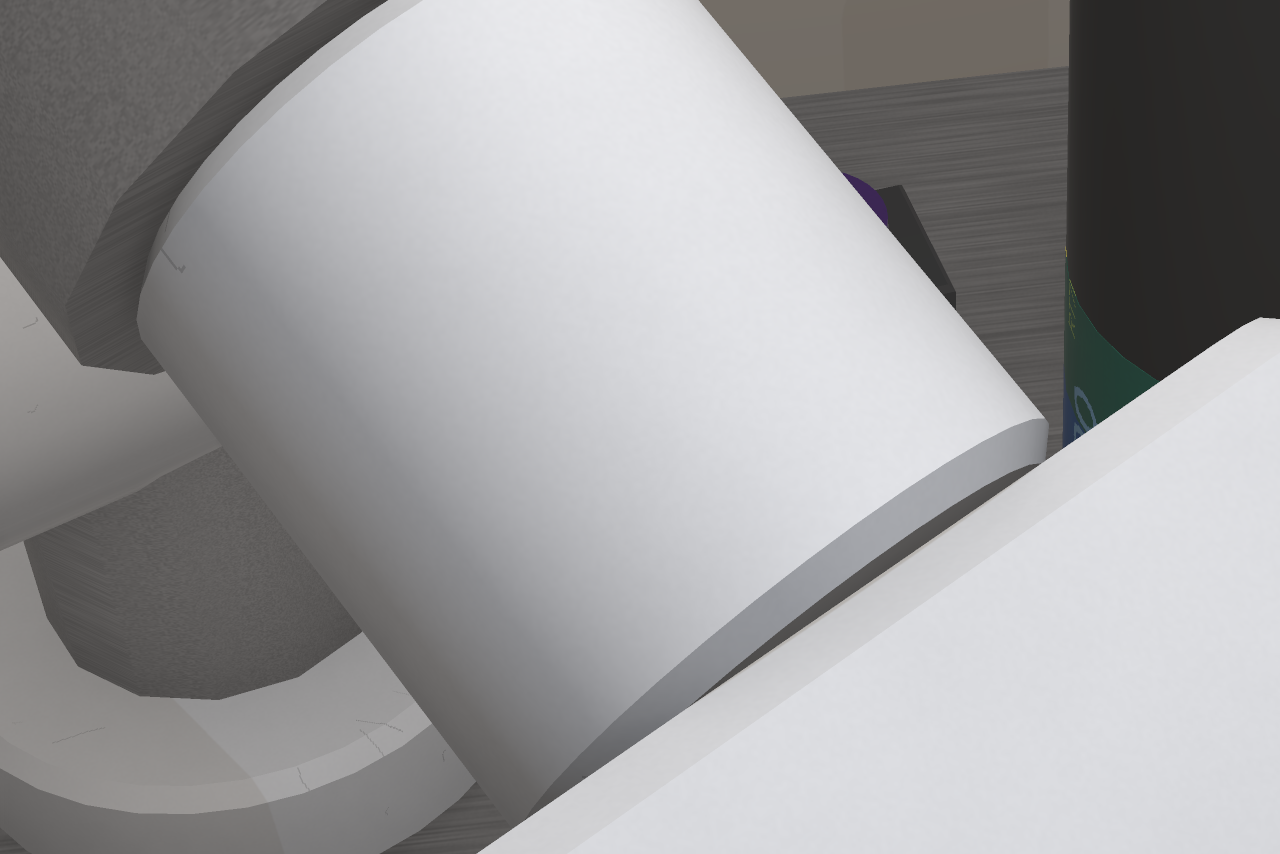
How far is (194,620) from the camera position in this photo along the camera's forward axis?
0.624 m

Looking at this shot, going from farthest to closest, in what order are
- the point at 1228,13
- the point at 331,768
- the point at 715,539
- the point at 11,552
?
1. the point at 11,552
2. the point at 331,768
3. the point at 1228,13
4. the point at 715,539

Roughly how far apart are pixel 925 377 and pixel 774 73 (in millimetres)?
743

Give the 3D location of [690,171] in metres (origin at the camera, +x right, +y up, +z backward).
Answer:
(0.005, 0.023, -0.277)

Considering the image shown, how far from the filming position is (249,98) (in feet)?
0.914

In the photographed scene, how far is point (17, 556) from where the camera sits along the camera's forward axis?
677mm

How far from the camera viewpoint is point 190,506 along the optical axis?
604 mm

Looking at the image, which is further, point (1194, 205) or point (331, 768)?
point (331, 768)

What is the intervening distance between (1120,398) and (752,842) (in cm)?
27.6

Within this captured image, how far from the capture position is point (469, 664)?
0.910ft

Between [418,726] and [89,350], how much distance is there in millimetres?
337

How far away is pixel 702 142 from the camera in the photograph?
280 mm

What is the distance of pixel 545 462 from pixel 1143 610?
57 millimetres

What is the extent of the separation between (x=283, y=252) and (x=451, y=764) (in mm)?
380

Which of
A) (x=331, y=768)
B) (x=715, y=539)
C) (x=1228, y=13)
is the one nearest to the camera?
(x=715, y=539)

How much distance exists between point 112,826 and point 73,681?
0.115 ft

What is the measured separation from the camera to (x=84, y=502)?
1.916 ft

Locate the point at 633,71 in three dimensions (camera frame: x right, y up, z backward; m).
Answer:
(-0.001, 0.032, -0.281)

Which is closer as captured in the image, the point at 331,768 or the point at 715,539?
the point at 715,539

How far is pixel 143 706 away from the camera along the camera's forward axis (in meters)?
0.640

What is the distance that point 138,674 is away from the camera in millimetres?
638

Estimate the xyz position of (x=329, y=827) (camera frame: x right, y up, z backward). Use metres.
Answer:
(-0.064, -0.082, -0.634)

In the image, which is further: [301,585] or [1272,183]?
[301,585]
